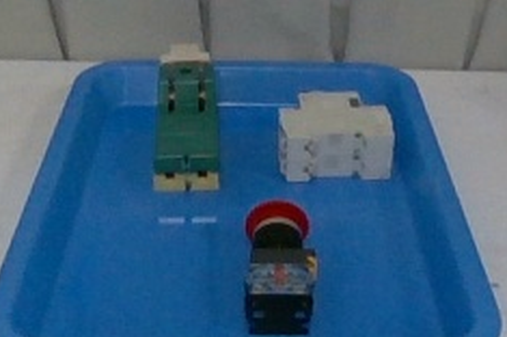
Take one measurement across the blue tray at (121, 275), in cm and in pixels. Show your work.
True span ~ 26.5 cm
Edges: (21, 213), (464, 219)
Span in pixels = sqrt((464 - 21)**2 + (219 - 213)**2) = 443 px
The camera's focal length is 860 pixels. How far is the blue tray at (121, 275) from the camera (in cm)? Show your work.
Depth = focal length * true span / span in pixels = 860 * 26.5 / 443 = 51.4 cm
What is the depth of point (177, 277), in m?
0.517
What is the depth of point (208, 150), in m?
0.589
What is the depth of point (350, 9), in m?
0.718
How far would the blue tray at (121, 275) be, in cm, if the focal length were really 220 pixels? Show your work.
Depth = focal length * true span / span in pixels = 220 * 26.5 / 443 = 13.2 cm
